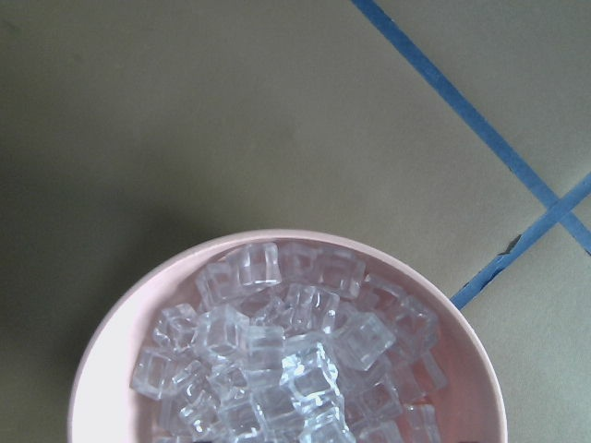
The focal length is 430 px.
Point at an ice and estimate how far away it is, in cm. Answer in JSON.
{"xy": [362, 341], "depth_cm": 21.7}
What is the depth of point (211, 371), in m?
0.23
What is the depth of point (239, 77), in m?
0.28
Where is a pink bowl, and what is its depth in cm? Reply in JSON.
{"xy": [107, 413], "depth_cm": 22.6}
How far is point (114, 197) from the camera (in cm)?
28.7
